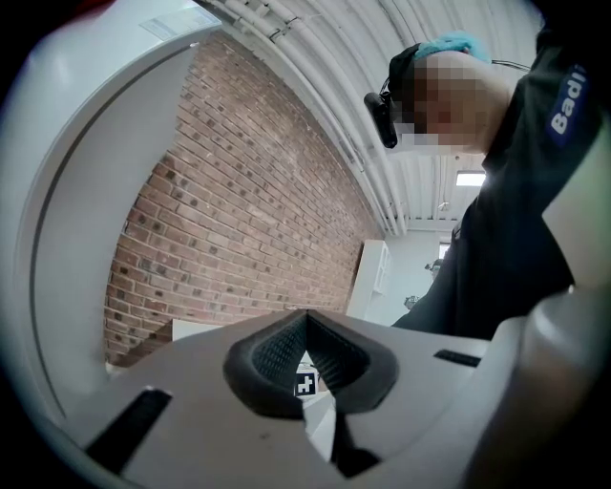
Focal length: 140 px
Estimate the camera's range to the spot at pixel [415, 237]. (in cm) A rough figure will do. 250 centimetres
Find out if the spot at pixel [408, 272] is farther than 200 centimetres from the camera Yes
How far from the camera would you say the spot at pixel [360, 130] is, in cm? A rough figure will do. 130 centimetres
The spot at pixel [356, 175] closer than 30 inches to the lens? No
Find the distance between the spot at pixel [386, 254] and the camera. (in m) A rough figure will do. 2.02 metres
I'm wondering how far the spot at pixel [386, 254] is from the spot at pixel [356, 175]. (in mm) 1239 millimetres
